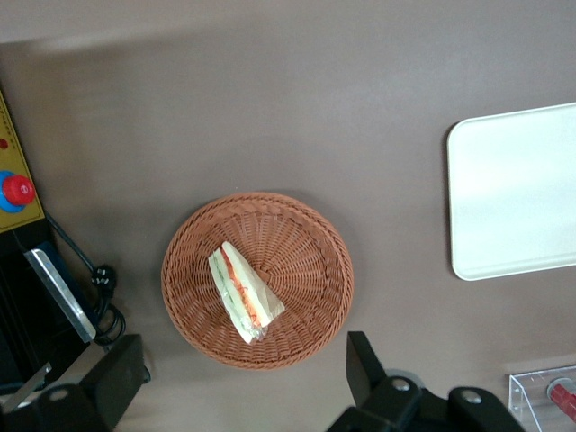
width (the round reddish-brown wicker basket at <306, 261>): 0.290 metres
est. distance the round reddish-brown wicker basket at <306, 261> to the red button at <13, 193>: 0.421 metres
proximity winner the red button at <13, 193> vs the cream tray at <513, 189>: The red button
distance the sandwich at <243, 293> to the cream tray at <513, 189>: 0.457 metres
